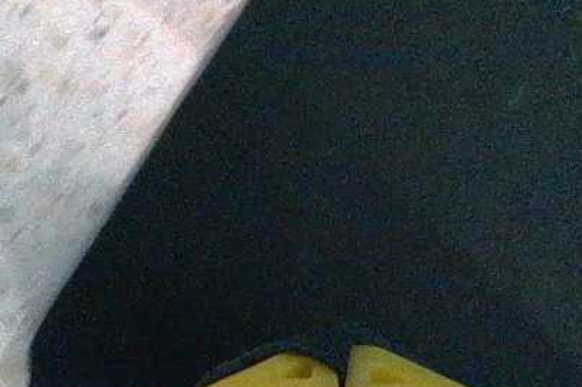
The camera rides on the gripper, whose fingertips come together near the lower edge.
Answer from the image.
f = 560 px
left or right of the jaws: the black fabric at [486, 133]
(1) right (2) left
1

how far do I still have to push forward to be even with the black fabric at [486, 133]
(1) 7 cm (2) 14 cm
2

